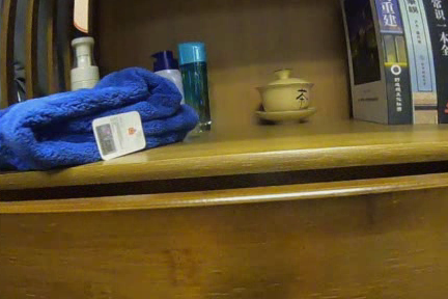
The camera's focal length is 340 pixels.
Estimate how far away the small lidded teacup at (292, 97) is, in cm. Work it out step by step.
Real span ≈ 7.5 cm
Endpoints: (260, 97), (311, 97)
Span in pixels = 311 - 260 = 51 px
Depth = focal length · real span / span in pixels = 340 · 7.5 / 51 = 50.0 cm
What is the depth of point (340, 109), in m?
0.562
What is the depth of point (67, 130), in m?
0.231
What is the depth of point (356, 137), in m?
0.263
